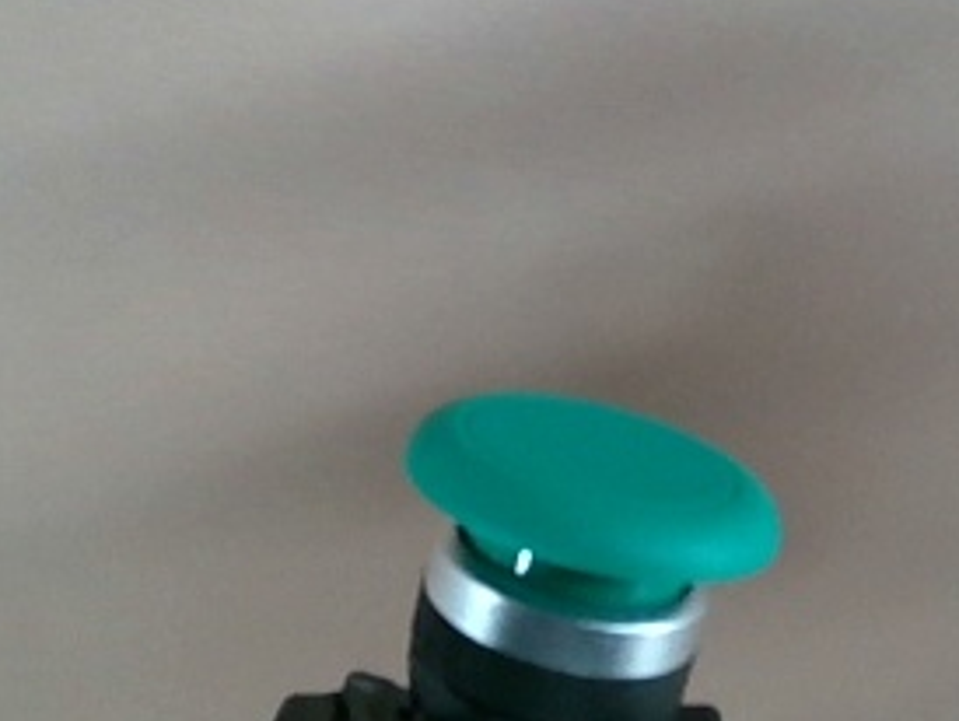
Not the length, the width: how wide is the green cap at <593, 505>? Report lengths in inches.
about 1.5 inches

